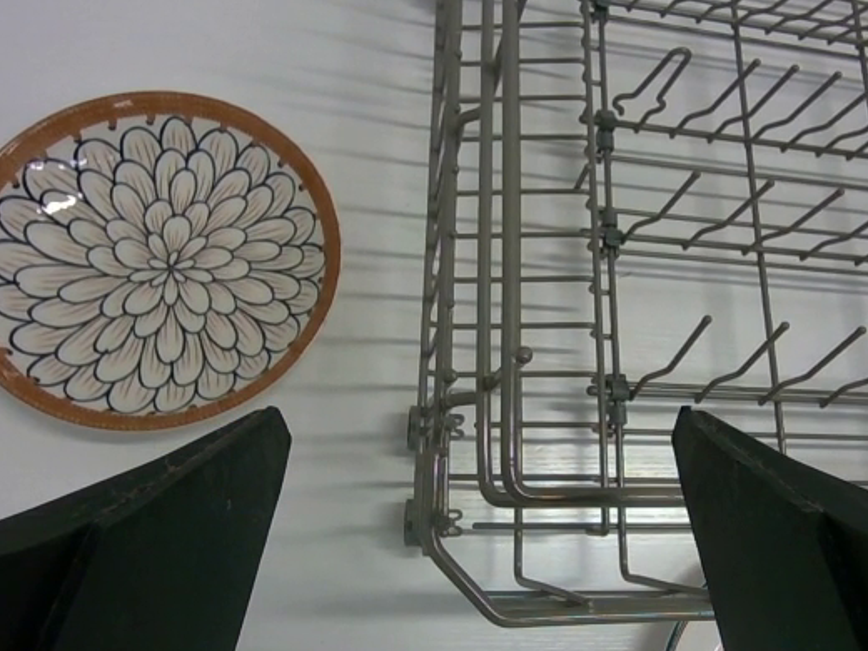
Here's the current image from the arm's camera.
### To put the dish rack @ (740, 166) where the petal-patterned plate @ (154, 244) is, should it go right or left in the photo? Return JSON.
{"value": "left"}

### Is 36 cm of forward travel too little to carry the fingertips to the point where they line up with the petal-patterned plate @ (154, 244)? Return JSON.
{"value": false}

